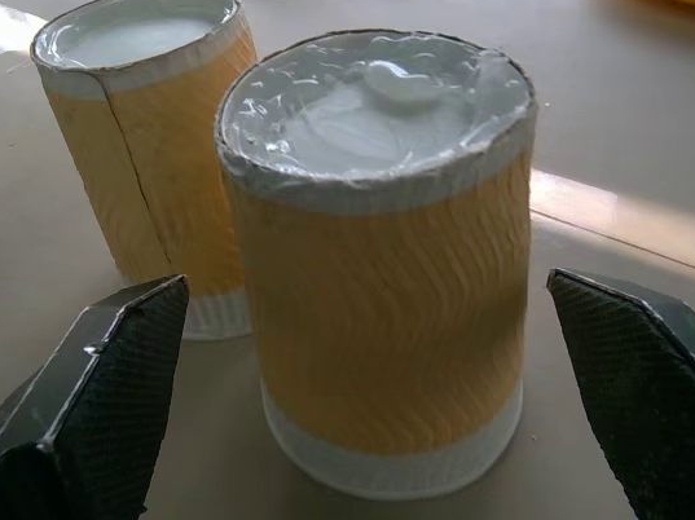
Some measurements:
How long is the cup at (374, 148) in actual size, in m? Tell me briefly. Maybe 0.102 m.
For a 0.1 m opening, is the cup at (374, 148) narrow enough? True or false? true
